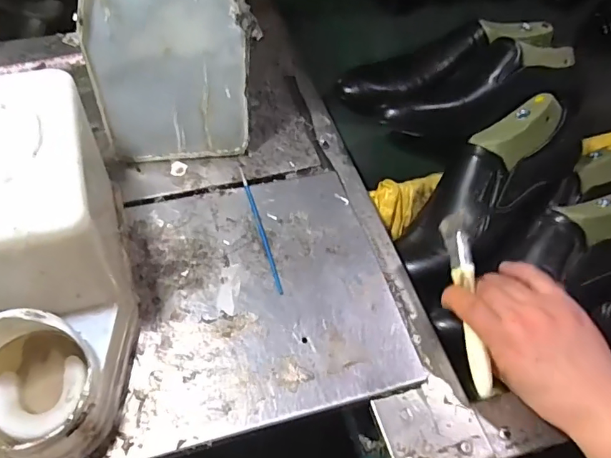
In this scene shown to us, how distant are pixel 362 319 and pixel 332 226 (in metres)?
0.101

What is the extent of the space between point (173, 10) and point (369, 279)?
29.5cm

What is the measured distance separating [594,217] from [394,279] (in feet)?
0.683

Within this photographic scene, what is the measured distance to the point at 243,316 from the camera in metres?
0.428

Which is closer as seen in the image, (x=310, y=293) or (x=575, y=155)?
(x=310, y=293)

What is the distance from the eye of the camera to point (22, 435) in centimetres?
30.8

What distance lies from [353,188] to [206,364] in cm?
24.7

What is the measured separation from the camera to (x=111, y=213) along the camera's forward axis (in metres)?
0.426

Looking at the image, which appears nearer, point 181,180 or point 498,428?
point 498,428

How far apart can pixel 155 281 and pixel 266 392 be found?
14.2 centimetres

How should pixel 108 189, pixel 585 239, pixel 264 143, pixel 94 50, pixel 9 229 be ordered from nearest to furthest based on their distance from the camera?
pixel 9 229 < pixel 94 50 < pixel 108 189 < pixel 585 239 < pixel 264 143

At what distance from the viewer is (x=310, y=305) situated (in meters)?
0.443

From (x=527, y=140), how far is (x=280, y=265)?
296 mm

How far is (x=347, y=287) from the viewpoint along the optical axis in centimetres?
45.9

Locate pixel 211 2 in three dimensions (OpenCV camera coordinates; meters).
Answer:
(-0.078, -0.187, 0.396)

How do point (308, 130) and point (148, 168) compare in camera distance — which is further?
point (308, 130)

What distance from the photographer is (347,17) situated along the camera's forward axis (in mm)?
730

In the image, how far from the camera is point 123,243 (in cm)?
43.9

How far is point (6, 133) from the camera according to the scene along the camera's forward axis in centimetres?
31.0

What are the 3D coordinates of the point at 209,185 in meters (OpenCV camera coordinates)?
(-0.103, -0.046, 0.510)

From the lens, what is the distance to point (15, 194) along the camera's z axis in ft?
0.934

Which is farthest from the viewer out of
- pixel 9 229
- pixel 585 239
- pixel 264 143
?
pixel 264 143

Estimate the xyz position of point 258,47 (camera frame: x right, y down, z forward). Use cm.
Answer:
(-6.5, -24.5, 65.1)
